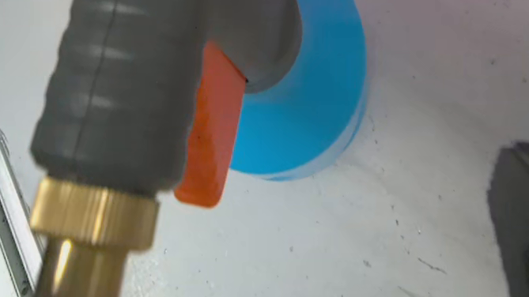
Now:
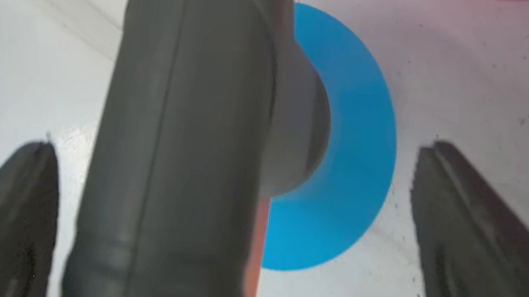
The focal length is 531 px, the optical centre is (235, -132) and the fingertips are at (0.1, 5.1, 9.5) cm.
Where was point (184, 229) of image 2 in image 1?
[153, 8]
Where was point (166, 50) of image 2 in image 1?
out of view
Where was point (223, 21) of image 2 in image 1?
out of view
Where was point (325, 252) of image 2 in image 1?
[297, 158]
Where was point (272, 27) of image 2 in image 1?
out of view
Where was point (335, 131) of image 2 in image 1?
[306, 45]
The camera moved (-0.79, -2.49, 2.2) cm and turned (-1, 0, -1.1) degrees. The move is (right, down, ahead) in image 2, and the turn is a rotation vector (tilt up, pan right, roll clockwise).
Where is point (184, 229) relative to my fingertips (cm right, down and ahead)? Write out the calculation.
Same point in image 1: (153, 8)
Lens distortion: small
Without the rotation = (153, 8) rotated by (1, 0, 1.1) degrees = (151, -3)
Disparity in y = -3 − 229 = -232 px
Pixels from centre = -3 − (-132) = 129 px
Depth = (focal length × move down − pixels from centre × move ahead) ÷ disparity = (531 × (-2.49) − 129 × 2.2) ÷ (-232) = (-1322.19 − 283.8) ÷ (-232) = -1605.99 ÷ (-232) = 6.9 cm
Right of the camera ≈ -0.7 cm
Down from the camera ≈ 4.4 cm
Offset = (right, down, depth) − fingertips = (-0.7, 4.4, 6.9) − (0.1, 5.1, 9.5) = (-0.8, -0.7, -2.6) cm
Between the fingers? maybe
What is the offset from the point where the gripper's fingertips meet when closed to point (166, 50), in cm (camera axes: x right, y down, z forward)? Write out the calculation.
Same point in image 1: out of view, so can't triangulate
Depth by eye ≈ 8.0 cm
Right of the camera = (x − centre x) × depth ÷ focal length = (166 − 235) × 8.0 ÷ 531 = -1.0 cm
Down from the camera = (y − centre y) × depth ÷ focal length = (50 − (-132)) × 8.0 ÷ 531 = 2.7 cm
Offset = (right, down, depth) − fingertips = (-1.0, 2.7, 8.0) − (0.1, 5.1, 9.5) = (-1.1, -2.4, -1.5) cm
Between the fingers? no
